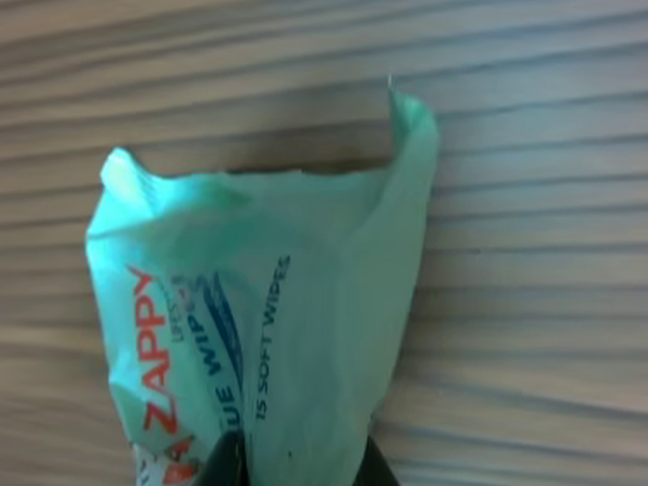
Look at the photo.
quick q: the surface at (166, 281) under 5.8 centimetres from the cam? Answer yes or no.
no
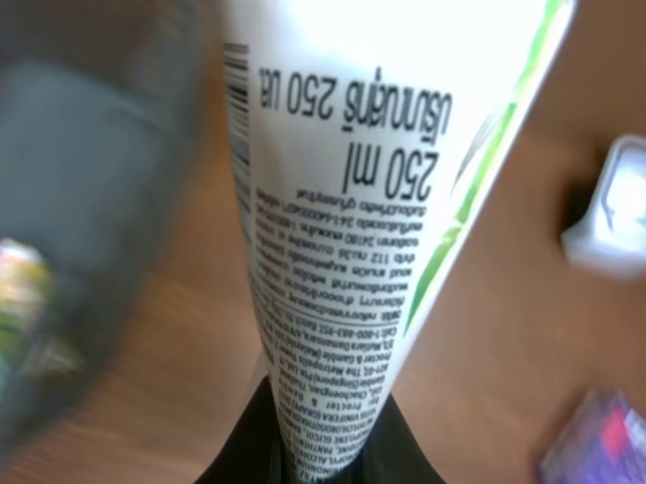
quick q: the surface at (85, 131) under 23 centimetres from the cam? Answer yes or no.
no
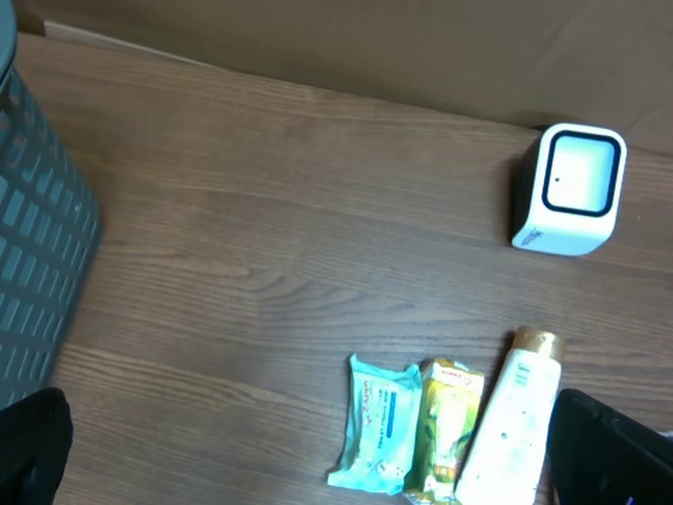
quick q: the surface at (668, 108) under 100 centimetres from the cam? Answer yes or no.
yes
